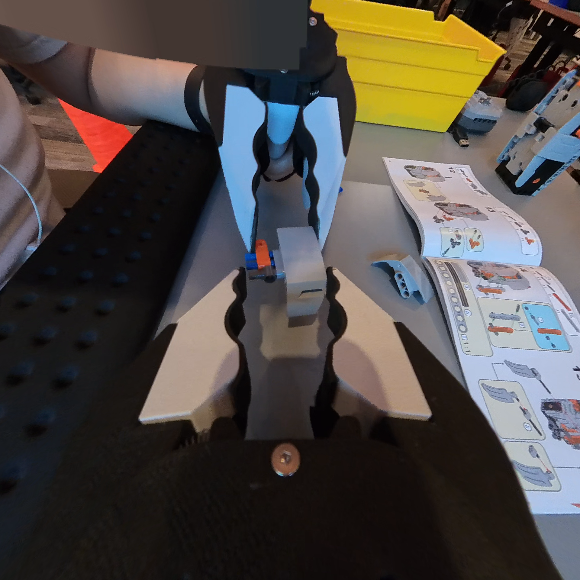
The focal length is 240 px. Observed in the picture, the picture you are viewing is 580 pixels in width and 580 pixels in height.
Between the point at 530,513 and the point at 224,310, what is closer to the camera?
the point at 530,513

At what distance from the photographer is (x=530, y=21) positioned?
2.66 metres

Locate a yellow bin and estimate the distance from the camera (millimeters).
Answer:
[407,69], 328 millimeters

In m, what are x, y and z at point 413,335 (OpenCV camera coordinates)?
(0.044, 0.016, 0.086)

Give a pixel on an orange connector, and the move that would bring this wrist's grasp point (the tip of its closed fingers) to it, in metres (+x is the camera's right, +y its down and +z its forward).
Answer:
(262, 251), offset (-0.016, -0.011, 0.000)

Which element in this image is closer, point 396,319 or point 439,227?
point 396,319

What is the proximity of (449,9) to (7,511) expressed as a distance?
5.41 m

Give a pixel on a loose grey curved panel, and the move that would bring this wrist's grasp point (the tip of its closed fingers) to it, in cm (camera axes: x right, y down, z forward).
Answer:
(404, 279), offset (9.8, 0.4, 5.1)

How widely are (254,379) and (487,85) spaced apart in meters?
4.35

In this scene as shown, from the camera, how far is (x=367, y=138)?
0.37 m

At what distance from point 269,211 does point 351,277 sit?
11.1cm

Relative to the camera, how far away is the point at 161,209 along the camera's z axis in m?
0.21

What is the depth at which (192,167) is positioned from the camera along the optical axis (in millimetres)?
251

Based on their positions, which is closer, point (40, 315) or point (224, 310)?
point (224, 310)

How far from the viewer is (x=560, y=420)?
16.6cm

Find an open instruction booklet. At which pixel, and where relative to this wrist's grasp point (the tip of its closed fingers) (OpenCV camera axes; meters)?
[502, 313], offset (0.179, 0.033, 0.050)

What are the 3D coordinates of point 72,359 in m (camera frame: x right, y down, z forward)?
(-0.123, 0.039, 0.138)

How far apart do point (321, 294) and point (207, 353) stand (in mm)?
82

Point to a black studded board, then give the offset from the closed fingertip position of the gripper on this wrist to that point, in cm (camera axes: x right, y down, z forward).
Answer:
(94,251), offset (-14.3, -1.6, 2.7)

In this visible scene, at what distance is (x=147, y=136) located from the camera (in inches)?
10.64

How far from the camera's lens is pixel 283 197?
0.27 meters

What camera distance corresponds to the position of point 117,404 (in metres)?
0.06

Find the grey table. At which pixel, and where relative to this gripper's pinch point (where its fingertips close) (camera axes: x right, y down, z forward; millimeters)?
(376, 194), offset (105, -101, 138)
